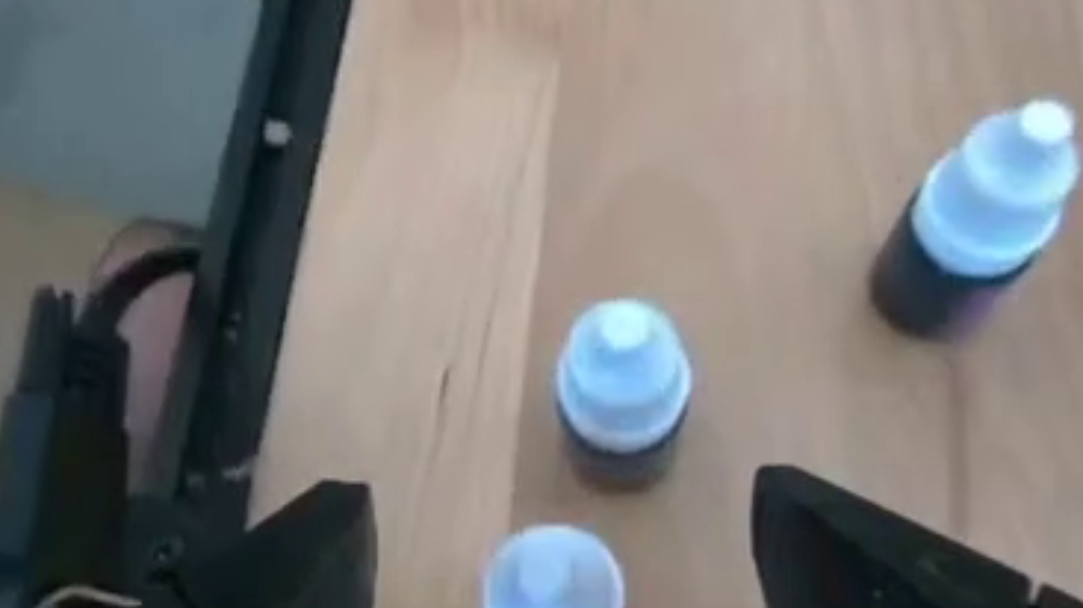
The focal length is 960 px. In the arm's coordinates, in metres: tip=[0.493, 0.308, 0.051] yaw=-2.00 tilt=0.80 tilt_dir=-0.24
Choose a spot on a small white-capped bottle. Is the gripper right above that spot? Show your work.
Small white-capped bottle: pixel (553, 574)
Going straight down, the gripper lands at: (574, 510)
Offset right in the picture ≈ -0.003 m
Offset up in the picture ≈ -0.008 m
Picture right, in the arm's axes = (cos(yaw), sin(yaw)) = (cos(-2.00), sin(-2.00)) = (-0.416, -0.909)
Picture up, in the arm's axes = (-sin(yaw), cos(yaw)) = (0.909, -0.416)
Move = offset right × picture right + offset up × picture up = -0.003 × (-0.416, -0.909) + (-0.008) × (0.909, -0.416) = (-0.006, 0.006) m
Goal = tip + move = (0.493, 0.308) + (-0.006, 0.006) = (0.487, 0.314) m
Length of the move = √((-0.006)² + 0.006²) = 0.008 m
Lined up (within 0.02 m)? 0.008 < 0.02, so yes
